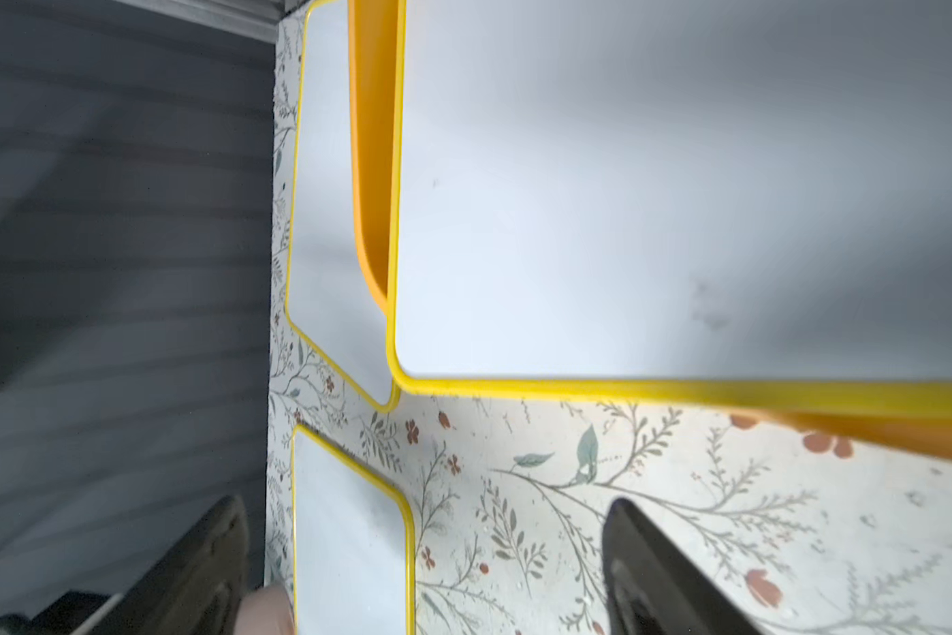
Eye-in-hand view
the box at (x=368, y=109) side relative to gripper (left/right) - Left
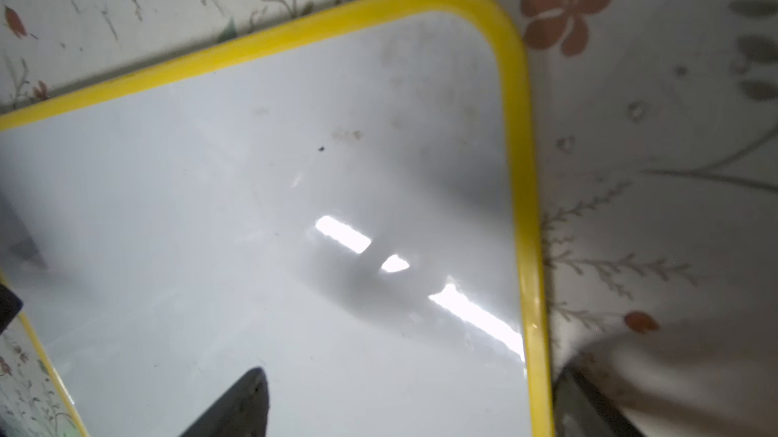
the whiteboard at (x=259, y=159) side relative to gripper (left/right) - Left
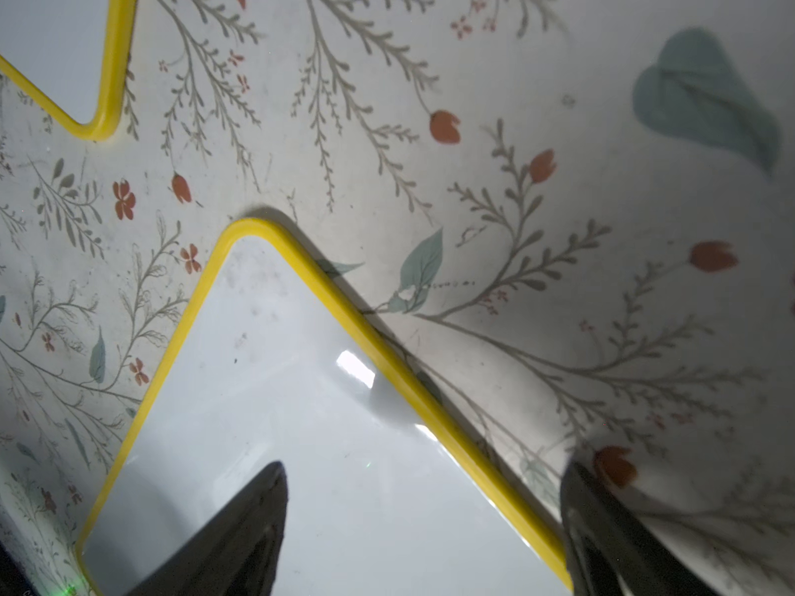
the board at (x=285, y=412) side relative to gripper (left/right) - Left
